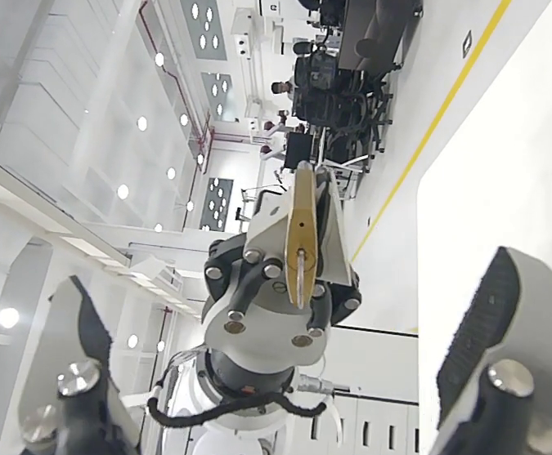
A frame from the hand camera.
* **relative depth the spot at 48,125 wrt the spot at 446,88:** 1.0 metres.
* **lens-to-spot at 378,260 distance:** 4.1 metres.
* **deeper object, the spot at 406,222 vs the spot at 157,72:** The spot at 157,72.
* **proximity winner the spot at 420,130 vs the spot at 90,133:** The spot at 420,130.
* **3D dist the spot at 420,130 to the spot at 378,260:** 1.4 metres.
